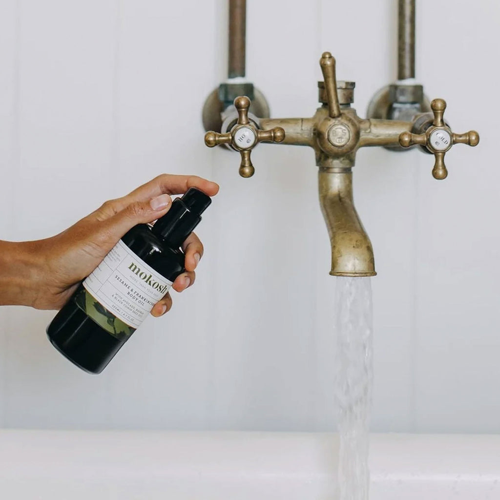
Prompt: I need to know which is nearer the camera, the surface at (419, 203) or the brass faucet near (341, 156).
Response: The brass faucet near (341, 156) is closer.

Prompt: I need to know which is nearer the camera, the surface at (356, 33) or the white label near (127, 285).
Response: The white label near (127, 285) is closer.

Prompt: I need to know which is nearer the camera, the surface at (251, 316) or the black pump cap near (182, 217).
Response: The black pump cap near (182, 217) is closer.

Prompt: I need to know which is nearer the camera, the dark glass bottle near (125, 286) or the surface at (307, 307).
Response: The dark glass bottle near (125, 286) is closer.

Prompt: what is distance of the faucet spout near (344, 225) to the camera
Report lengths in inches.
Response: About 32.8 inches from the camera.

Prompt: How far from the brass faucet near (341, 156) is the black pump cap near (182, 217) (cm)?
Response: That's roughly 14.7 centimetres.

